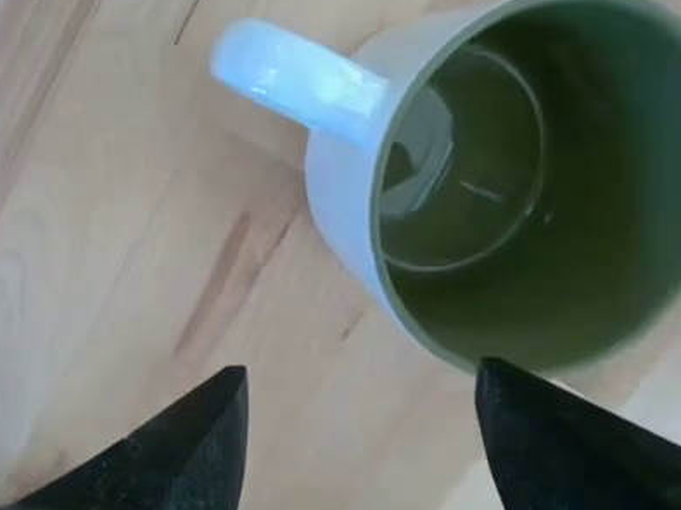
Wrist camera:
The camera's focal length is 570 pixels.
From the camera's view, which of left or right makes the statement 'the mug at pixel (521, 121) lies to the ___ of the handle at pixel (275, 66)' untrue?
left
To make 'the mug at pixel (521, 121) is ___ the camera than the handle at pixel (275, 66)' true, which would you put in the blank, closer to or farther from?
farther from
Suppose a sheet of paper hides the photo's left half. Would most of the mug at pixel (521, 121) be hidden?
no
